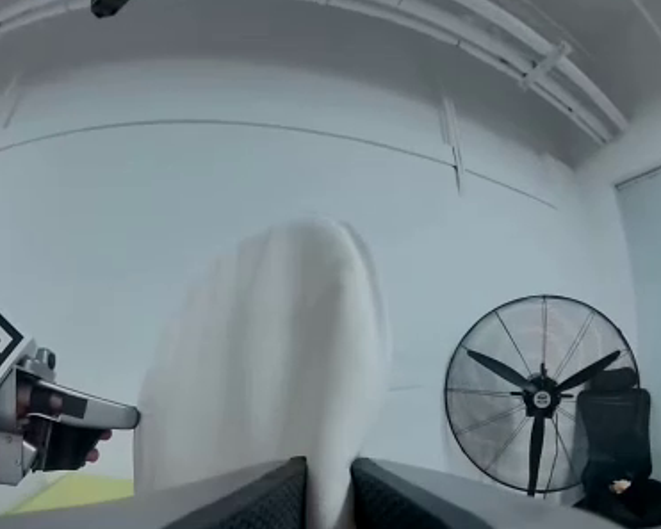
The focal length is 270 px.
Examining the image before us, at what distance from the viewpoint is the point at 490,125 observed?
5.379 feet

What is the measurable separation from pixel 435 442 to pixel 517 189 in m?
1.538

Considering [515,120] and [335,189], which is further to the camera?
[515,120]

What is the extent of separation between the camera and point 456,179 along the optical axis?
4.503ft

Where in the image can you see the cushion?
(275,376)

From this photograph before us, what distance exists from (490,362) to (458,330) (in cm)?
21.0

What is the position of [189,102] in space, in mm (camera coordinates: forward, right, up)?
(1142, -637, 783)

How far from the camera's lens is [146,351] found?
799mm

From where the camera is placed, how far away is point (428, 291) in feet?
3.693

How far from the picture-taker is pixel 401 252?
1149 millimetres

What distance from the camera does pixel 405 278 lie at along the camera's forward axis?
111.6cm

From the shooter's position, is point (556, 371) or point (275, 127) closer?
point (556, 371)

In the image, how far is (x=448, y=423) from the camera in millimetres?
968

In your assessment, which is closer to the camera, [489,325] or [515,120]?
[489,325]

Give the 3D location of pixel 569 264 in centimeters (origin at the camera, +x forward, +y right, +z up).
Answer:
(147.9, 158.3, 8.6)

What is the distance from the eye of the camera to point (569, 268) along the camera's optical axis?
146.8 cm

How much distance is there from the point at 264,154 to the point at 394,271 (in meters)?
0.737

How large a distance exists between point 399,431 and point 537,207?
161.4 cm
